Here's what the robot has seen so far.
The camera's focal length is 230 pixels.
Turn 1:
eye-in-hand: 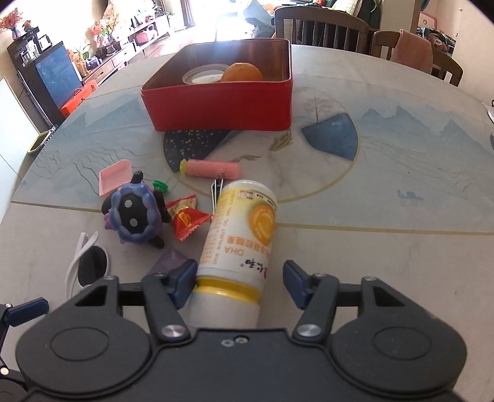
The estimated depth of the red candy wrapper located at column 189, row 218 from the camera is 18 centimeters.
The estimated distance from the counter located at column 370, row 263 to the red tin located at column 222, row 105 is 21 centimeters.
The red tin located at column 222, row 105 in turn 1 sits 23 centimeters from the camera.
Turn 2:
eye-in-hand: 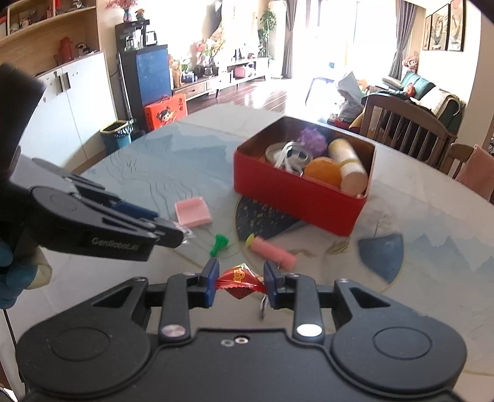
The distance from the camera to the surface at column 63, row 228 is 9 centimeters.
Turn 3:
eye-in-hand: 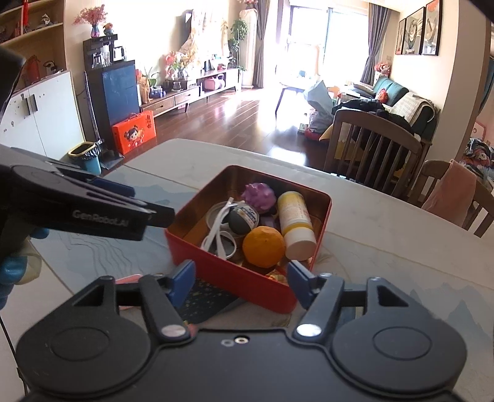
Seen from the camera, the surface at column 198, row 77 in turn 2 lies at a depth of 258 centimeters.
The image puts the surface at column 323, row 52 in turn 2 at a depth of 356 centimeters.
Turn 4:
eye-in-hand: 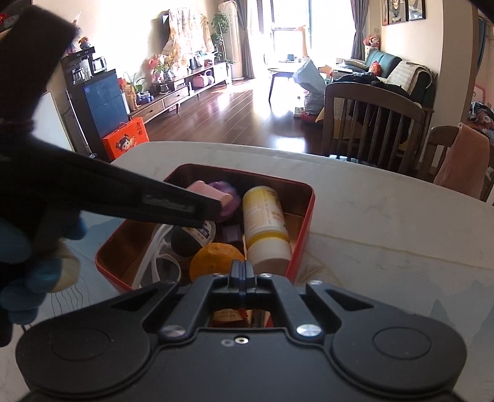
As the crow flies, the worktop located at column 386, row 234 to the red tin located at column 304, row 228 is 14 centimeters.
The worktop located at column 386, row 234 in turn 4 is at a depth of 26 centimeters.
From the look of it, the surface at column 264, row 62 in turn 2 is 353 centimeters from the camera.
